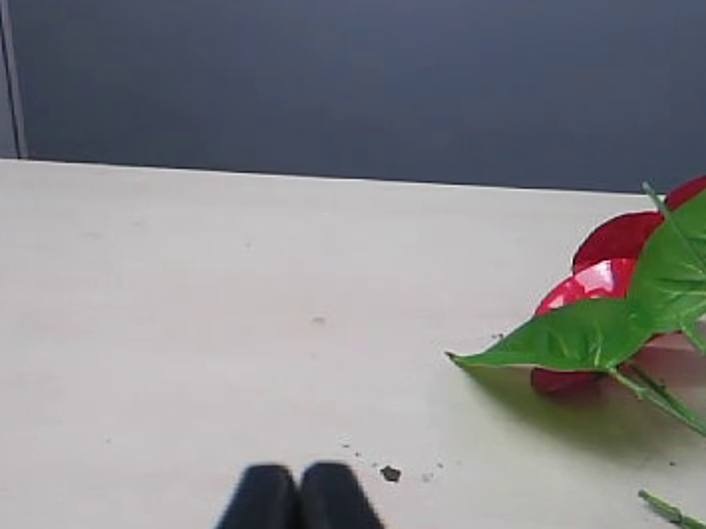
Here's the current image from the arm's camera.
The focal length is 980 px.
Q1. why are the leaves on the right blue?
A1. they're green, not blue

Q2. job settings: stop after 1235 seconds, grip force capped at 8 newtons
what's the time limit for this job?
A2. the job stops after 1235 seconds.

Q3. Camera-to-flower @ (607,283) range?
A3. 48.5 cm.

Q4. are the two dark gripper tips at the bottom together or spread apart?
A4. together

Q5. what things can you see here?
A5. a flower with leaves, dark crumbs, gripper tips, a pale surface

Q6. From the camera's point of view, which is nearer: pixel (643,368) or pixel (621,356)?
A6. Pixel (621,356).

